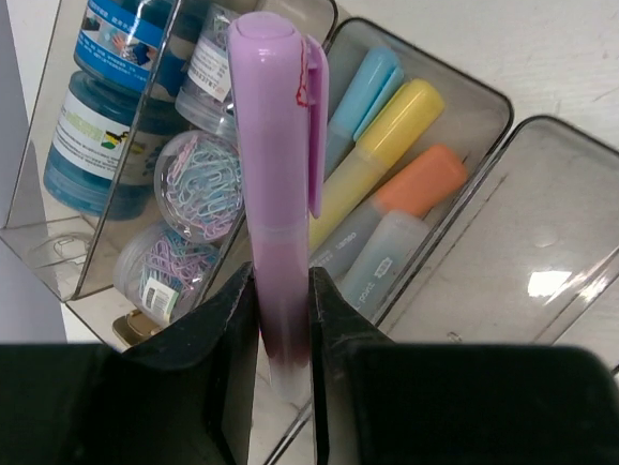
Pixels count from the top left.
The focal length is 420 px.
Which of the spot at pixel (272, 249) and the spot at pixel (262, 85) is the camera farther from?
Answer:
the spot at pixel (272, 249)
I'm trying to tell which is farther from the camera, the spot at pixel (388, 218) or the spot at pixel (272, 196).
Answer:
the spot at pixel (388, 218)
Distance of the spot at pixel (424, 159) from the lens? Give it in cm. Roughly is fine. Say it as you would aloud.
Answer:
twenty centimetres
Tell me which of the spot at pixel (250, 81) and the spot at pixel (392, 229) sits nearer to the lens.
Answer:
the spot at pixel (250, 81)
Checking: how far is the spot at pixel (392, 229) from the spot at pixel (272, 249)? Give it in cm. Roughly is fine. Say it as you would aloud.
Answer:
eleven centimetres
